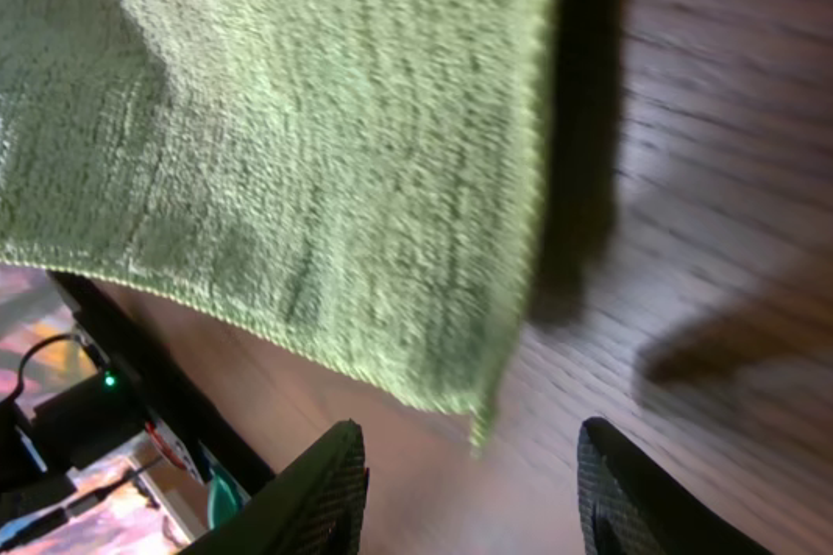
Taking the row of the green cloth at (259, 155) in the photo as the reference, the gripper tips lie below it.
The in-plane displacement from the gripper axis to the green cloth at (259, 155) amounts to 5.4 cm left and 4.4 cm up.
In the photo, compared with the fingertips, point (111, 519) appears lower.
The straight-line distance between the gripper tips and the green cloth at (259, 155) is 9.3 cm.
